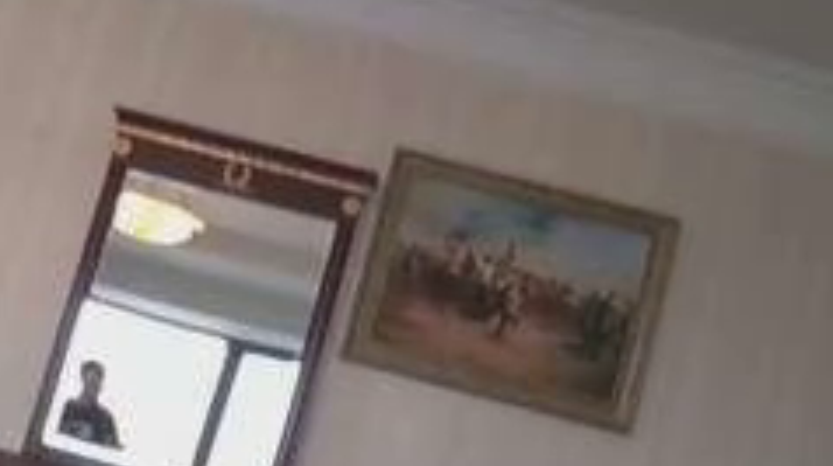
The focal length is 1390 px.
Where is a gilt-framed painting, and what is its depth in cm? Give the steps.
Pixel: (509, 289)
Edges: (370, 254), (652, 325)
Span in pixels = √((652 - 370)² + (325 - 254)²) = 291 px
Real span ≈ 77.1 cm
Distance = focal length × real span / span in pixels = 1390 × 77.1 / 291 = 368.3 cm
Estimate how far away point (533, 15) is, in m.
3.789
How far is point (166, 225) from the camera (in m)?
3.697
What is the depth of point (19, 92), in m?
3.796
